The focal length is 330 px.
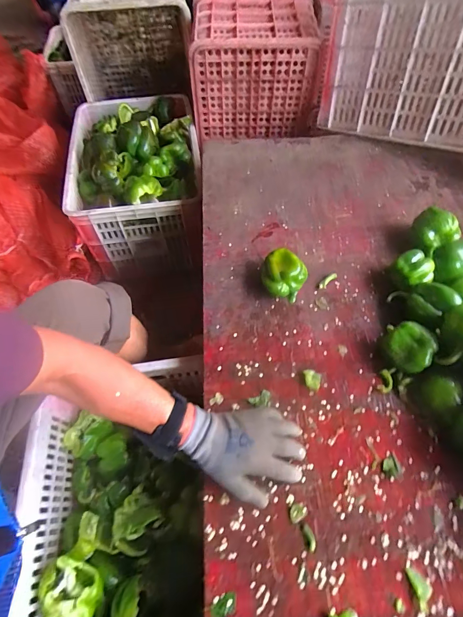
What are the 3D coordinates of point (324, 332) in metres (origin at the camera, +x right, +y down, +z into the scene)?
(0.162, 0.042, 0.573)

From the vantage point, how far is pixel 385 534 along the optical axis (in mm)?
423

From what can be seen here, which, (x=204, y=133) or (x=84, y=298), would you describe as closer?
(x=84, y=298)

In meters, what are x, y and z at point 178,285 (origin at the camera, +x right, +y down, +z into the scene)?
(-0.175, -0.074, 1.074)

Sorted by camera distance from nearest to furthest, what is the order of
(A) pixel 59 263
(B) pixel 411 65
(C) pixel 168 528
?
1. (C) pixel 168 528
2. (B) pixel 411 65
3. (A) pixel 59 263

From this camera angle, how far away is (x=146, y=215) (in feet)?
2.851

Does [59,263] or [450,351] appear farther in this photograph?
[59,263]

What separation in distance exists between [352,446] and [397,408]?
94mm

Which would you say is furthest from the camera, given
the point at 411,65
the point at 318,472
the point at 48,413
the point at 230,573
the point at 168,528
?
the point at 411,65

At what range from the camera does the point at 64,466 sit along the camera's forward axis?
626mm

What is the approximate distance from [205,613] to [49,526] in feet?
1.037

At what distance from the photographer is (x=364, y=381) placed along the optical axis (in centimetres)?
52.8

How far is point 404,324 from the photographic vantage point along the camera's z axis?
51.8cm

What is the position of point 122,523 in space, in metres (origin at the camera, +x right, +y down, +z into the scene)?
(-0.177, 0.349, 0.533)

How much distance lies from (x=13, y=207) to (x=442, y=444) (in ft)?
4.129

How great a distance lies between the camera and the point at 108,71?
1457 mm

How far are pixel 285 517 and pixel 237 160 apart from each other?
72.1cm

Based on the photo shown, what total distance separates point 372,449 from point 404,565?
13.3 cm

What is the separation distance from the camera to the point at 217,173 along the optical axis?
773 mm

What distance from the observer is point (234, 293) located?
0.628 m

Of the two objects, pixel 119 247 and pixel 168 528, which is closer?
pixel 168 528

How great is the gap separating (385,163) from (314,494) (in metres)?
0.736

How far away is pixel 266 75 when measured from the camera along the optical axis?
875 millimetres
